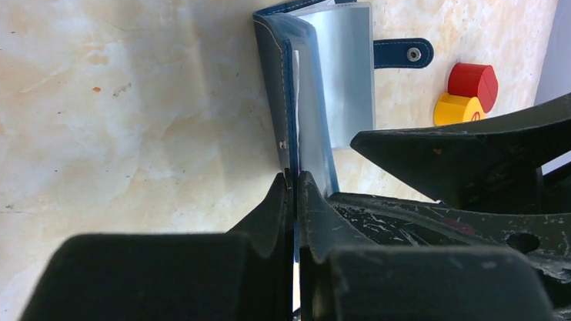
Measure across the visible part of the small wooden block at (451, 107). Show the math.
True size ≈ 4.7 cm
Edges: (434, 110), (480, 103)
Apparent size = √((480 − 434)² + (110 − 103)²) = 47 px
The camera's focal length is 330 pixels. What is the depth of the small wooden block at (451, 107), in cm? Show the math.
Depth = focal length × true size ÷ apparent size = 330 × 4.7 ÷ 47 = 33.0 cm
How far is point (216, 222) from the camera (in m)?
0.20
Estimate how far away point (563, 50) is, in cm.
61.3
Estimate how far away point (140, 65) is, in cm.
14.8
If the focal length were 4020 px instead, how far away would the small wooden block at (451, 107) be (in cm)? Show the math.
Depth = focal length × true size ÷ apparent size = 4020 × 4.7 ÷ 47 = 402.0 cm
